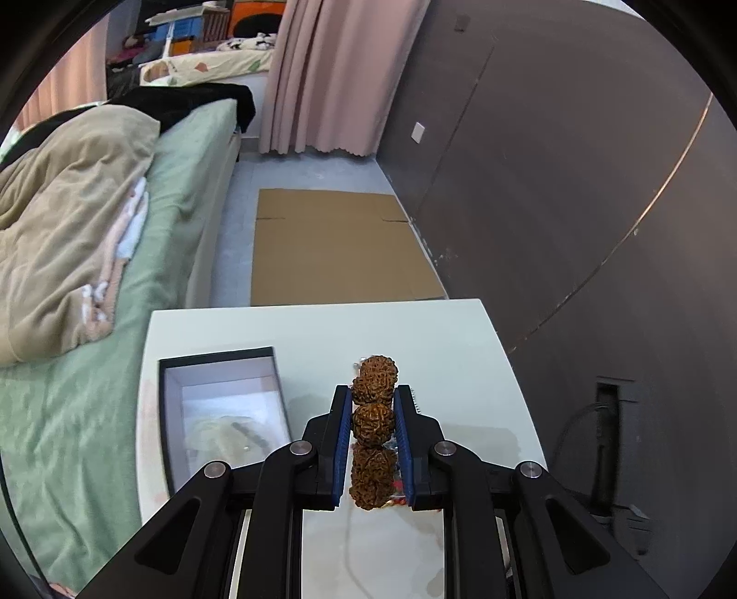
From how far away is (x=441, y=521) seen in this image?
22.0 cm

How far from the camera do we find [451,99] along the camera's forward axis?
840mm

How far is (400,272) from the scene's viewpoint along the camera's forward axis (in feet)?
3.427

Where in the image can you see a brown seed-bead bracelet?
[373,426]

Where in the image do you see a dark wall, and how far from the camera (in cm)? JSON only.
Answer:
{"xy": [576, 184], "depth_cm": 48.0}

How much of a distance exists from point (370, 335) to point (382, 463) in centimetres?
21.5

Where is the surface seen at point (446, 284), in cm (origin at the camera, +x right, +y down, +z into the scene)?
(28.5, -13.7, 103.9)

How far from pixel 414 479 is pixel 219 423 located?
20.4 cm

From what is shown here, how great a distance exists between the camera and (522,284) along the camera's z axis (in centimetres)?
69.7

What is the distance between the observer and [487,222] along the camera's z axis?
0.801m

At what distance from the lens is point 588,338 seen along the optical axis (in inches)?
19.80

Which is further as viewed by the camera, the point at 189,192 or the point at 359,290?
the point at 359,290

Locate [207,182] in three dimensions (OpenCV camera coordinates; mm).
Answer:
(-423, -356, 582)

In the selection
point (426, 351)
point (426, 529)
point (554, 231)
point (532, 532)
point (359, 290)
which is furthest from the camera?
point (359, 290)

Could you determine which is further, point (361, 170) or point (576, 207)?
point (361, 170)

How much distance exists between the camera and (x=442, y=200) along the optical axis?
3.310 ft

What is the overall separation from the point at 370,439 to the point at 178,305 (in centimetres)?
42.6

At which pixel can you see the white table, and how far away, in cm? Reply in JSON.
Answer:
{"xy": [323, 332], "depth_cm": 30.9}

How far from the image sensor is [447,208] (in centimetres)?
98.1

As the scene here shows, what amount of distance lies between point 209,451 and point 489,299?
83.0 centimetres
